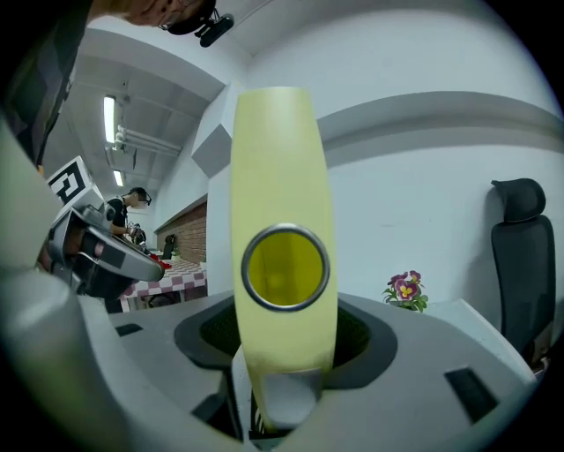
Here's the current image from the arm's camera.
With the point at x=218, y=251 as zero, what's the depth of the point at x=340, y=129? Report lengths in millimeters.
Roughly -239mm.

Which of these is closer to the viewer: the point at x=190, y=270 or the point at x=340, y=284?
The point at x=340, y=284 is closer.

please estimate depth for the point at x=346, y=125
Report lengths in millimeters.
About 468mm.

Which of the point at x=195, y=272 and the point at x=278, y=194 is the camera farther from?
It would be the point at x=195, y=272.

